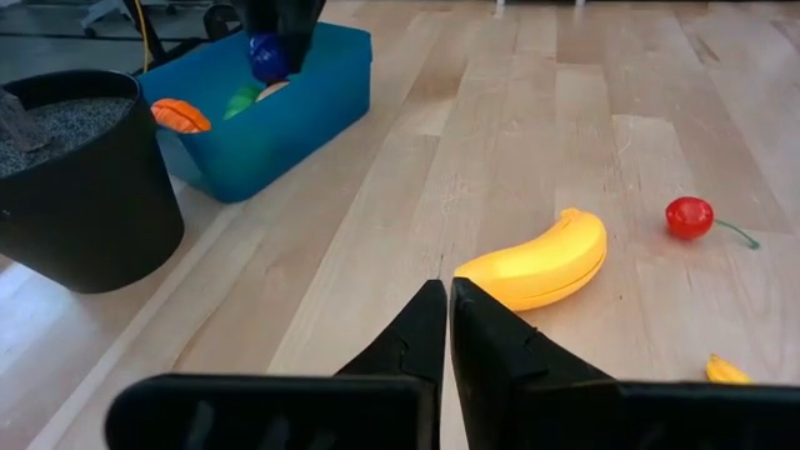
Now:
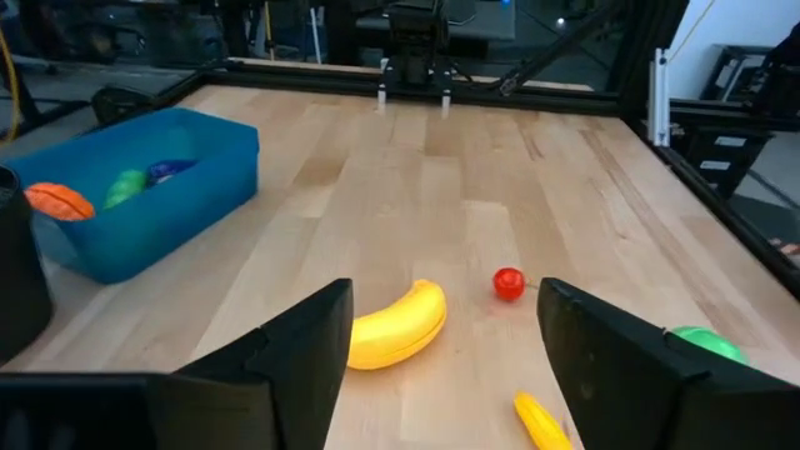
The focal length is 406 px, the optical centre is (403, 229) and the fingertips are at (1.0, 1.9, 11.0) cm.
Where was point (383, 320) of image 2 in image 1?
[529, 255]
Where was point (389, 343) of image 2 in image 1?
[538, 282]
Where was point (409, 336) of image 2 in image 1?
[562, 276]
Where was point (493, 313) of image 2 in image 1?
[663, 253]
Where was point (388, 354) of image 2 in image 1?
[535, 295]
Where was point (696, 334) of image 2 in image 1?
out of view
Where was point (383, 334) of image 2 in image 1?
[530, 271]
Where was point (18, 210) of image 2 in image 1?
[142, 124]
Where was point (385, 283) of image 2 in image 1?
[522, 211]
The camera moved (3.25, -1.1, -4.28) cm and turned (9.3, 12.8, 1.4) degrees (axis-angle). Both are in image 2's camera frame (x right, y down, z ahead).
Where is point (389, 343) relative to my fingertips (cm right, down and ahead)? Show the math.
Same point in image 1: (538, 282)
Lens distortion: small
With the camera's turn undone = (538, 282) rotated by (-9.3, -12.8, -1.4) degrees = (447, 345)
Parallax in x = 447 − 389 = 58 px
Pixels from centre = 447 − 403 = 44 px
Depth = (focal length × move right − pixels from centre × move ahead) ÷ parallax = (406 × 3.25 − 44 × (-4.28)) ÷ 58 = (1319.5 − (-188.32)) ÷ 58 = 1507.82 ÷ 58 = 26.0 cm
Right of the camera = (x − centre x) × depth ÷ focal length = (389 − 403) × 26.0 ÷ 406 = -0.9 cm
Down from the camera = (y − centre y) × depth ÷ focal length = (343 − 229) × 26.0 ÷ 406 = 7.3 cm
Offset = (right, down, depth) − fingertips = (-0.9, 7.3, 26.0) − (1.0, 1.9, 11.0) = (-1.9, 5.4, 15.0) cm
Between the fingers? no
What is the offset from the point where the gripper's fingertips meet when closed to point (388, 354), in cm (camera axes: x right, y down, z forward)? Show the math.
Same point in image 1: (535, 295)
Lens distortion: small
With the camera's turn undone = (535, 295) rotated by (-9.3, -12.8, -1.4) degrees = (445, 358)
Parallax in x = 445 − 388 = 57 px
Pixels from centre = 445 − 403 = 42 px
Depth = (focal length × move right − pixels from centre × move ahead) ÷ parallax = (406 × 3.25 − 42 × (-4.28)) ÷ 57 = (1319.5 − (-179.76)) ÷ 57 = 1499.26 ÷ 57 = 26.3 cm
Right of the camera = (x − centre x) × depth ÷ focal length = (388 − 403) × 26.3 ÷ 406 = -1.0 cm
Down from the camera = (y − centre y) × depth ÷ focal length = (354 − 229) × 26.3 ÷ 406 = 8.1 cm
Offset = (right, down, depth) − fingertips = (-1.0, 8.1, 26.3) − (1.0, 1.9, 11.0) = (-2.0, 6.2, 15.3) cm
Between the fingers? no
